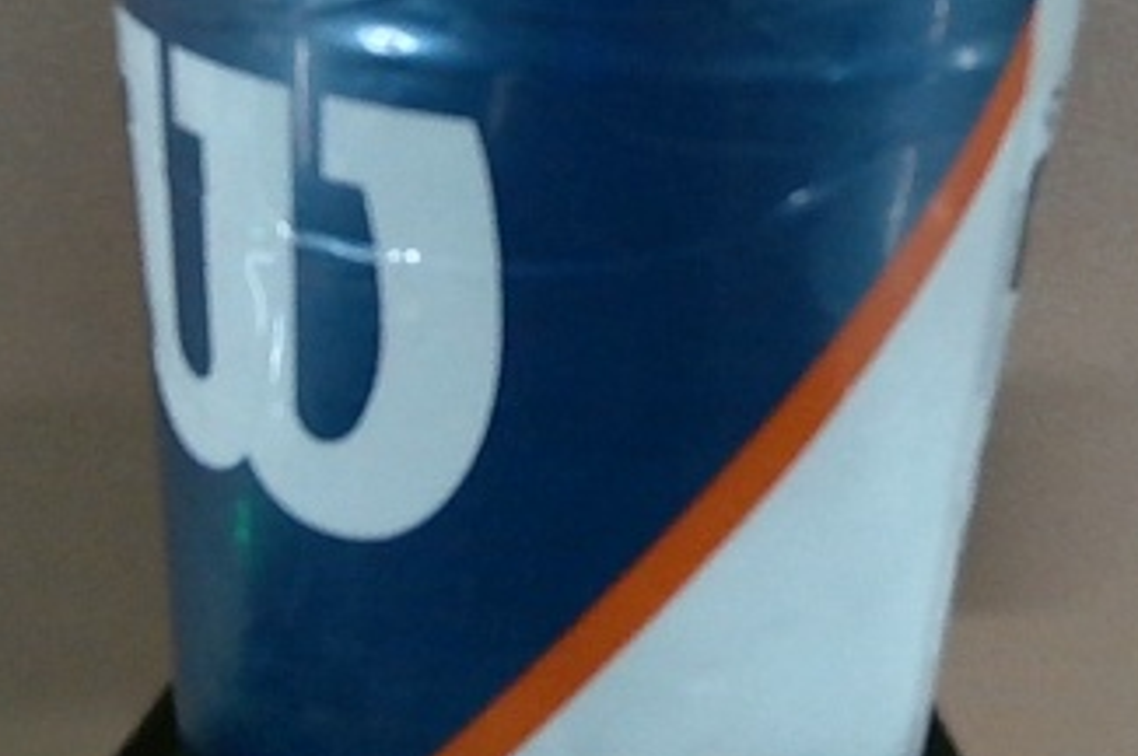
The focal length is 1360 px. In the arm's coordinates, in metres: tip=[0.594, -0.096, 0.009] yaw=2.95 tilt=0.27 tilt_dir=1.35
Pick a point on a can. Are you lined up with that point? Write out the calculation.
Can: at (597, 43)
Where the gripper would land: (554, 619)
Offset right in the picture ≈ 0.008 m
Offset up in the picture ≈ 0.094 m
Picture right, in the arm's axes = (cos(yaw), sin(yaw)) = (cos(2.95), sin(2.95)) = (-0.982, 0.190)
Picture up, in the arm's axes = (-sin(yaw), cos(yaw)) = (-0.190, -0.982)
Move = offset right × picture right + offset up × picture up = 0.008 × (-0.982, 0.190) + 0.094 × (-0.190, -0.982) = (-0.026, -0.091) m
Goal = tip + move = (0.594, -0.096) + (-0.026, -0.091) = (0.568, -0.187) m
Distance to move = √((-0.026)² + (-0.091)²) = 0.095 m
Lined up (within 0.02 m)? 0.095 ≥ 0.02, so no
